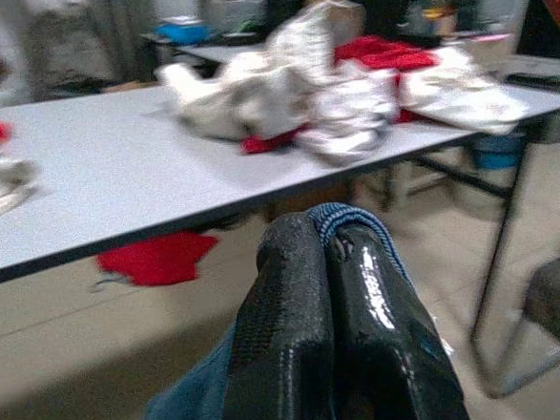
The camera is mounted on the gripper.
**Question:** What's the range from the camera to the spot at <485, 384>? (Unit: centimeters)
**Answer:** approx. 96.9 cm

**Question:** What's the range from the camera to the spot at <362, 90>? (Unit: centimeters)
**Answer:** approx. 62.1 cm

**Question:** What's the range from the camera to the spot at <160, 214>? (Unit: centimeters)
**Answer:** approx. 43.7 cm

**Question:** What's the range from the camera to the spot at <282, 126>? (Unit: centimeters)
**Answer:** approx. 54.1 cm

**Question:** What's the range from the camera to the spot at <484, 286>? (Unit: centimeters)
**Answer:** approx. 101.0 cm

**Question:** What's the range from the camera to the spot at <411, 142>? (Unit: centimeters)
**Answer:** approx. 58.2 cm

